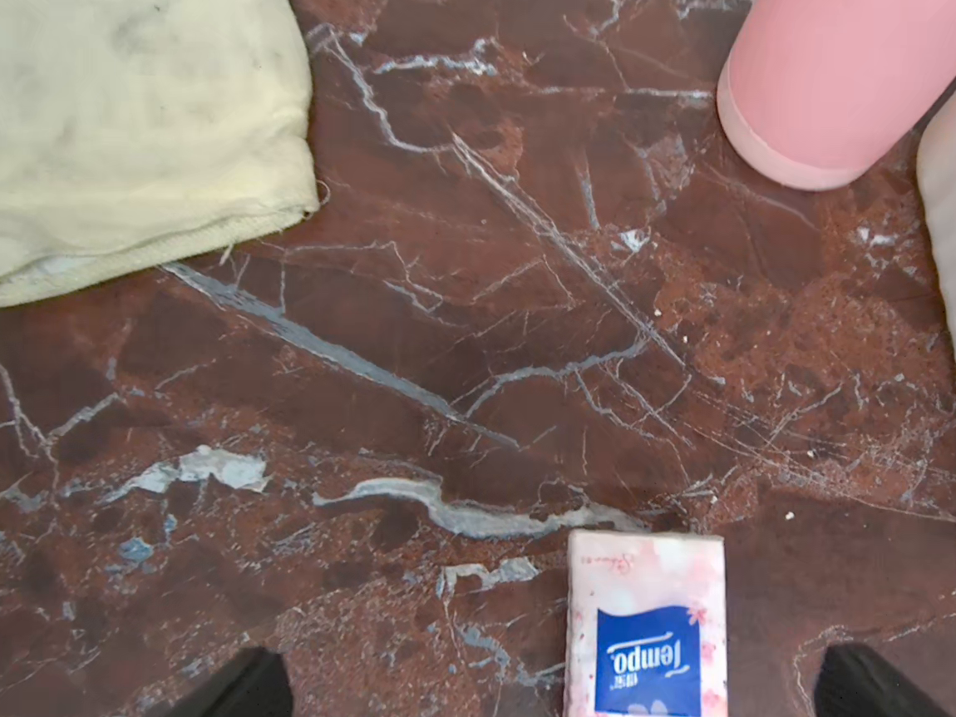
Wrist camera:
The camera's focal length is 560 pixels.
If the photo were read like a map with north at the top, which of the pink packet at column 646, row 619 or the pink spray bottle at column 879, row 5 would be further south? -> the pink packet
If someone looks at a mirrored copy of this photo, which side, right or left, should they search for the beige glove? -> right
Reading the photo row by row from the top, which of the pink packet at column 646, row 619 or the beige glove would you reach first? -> the beige glove
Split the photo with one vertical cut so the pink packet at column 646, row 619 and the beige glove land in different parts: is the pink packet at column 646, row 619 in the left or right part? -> right
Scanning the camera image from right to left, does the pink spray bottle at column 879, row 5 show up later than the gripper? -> no
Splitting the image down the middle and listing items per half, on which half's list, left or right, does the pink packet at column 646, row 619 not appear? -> left
